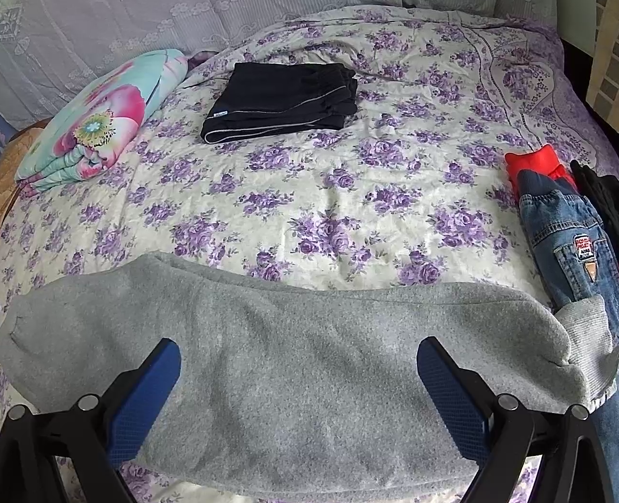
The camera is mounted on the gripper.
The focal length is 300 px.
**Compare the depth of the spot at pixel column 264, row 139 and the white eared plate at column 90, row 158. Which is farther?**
I don't see the white eared plate anywhere in the frame.

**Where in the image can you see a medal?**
I don't see the medal anywhere in the frame.

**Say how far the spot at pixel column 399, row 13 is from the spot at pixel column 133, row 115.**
My estimate is 25 inches.

